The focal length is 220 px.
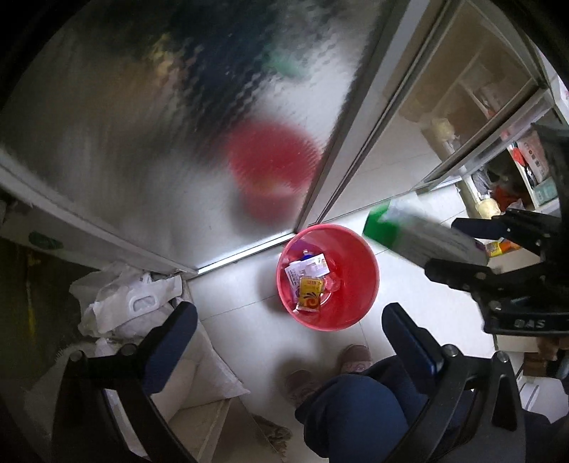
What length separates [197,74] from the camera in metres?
0.092

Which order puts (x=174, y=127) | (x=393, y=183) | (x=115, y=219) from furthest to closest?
(x=393, y=183) > (x=115, y=219) > (x=174, y=127)

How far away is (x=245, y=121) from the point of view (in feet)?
0.502

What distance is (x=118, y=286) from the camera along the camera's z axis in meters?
0.287

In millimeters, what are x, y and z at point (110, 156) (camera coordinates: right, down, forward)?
(-129, -60, 110)

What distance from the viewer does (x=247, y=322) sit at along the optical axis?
55.7 cm

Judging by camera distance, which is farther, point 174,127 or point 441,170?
point 441,170

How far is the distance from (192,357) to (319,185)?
17.11 inches

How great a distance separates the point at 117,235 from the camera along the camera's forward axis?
210 millimetres

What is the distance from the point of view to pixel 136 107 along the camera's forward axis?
0.089 metres

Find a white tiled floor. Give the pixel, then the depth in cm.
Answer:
(420,285), 63.7 cm

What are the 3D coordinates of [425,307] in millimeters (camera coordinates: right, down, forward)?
(480, 238, 616)

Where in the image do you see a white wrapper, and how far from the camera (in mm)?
[305,268], 550 mm

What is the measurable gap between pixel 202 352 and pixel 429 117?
606 mm

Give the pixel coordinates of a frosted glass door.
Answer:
[142,124]

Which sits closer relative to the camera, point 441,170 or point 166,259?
point 166,259

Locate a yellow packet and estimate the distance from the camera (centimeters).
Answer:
(310,294), 54.7 centimeters

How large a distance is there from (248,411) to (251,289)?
382 mm

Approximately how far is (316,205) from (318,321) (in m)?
0.250

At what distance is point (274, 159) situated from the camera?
225 mm

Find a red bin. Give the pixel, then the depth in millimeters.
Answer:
(359,285), 462 millimeters

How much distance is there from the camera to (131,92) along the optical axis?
0.255 ft
